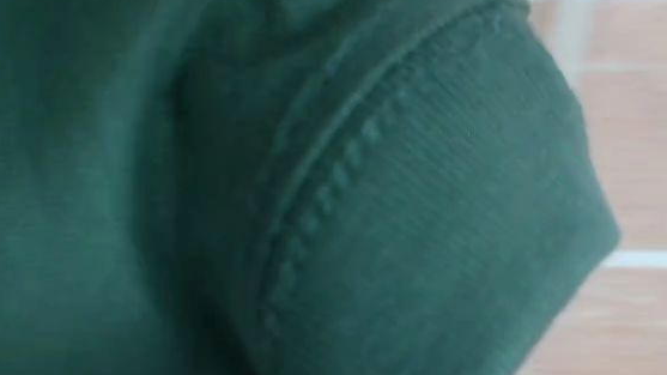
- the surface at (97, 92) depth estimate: 132 mm
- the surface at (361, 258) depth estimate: 96 mm
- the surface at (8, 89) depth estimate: 135 mm
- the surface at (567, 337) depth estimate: 159 mm
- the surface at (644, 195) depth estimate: 153 mm
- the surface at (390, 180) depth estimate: 97 mm
